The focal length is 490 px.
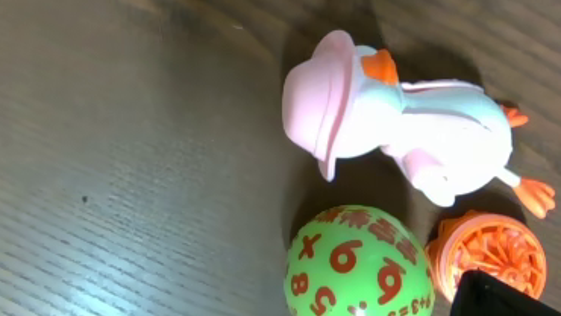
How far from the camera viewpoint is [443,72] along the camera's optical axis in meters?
0.28

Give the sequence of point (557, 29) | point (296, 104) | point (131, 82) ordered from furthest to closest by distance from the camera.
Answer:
1. point (557, 29)
2. point (131, 82)
3. point (296, 104)

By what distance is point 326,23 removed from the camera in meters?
0.26

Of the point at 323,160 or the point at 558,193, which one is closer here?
the point at 323,160

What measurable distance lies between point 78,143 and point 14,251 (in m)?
0.07

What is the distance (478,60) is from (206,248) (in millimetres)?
176

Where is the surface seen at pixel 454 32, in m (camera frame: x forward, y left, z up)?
(0.275, -0.092, 0.068)

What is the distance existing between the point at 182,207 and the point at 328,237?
81 millimetres

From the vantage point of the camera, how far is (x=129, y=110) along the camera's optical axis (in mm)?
249

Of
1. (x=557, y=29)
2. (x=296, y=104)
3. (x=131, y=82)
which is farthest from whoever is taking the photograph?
(x=557, y=29)

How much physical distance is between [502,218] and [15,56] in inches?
10.23

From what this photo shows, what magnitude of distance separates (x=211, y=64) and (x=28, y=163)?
10.9 centimetres

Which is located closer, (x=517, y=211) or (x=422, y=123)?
(x=422, y=123)

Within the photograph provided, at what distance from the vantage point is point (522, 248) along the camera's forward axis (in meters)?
0.26

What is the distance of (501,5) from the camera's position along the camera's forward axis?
0.913ft

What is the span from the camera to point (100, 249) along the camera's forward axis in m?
0.25

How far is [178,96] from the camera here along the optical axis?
0.830 ft

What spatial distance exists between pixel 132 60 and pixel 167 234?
0.09 meters

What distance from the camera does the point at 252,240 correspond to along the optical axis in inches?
10.41

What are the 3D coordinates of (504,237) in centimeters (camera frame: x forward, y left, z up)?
(26.1, -10.7, -3.8)

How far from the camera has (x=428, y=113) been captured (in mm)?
228

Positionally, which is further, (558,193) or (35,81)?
(558,193)

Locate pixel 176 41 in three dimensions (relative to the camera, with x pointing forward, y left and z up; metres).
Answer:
(0.251, 0.055, 0.061)
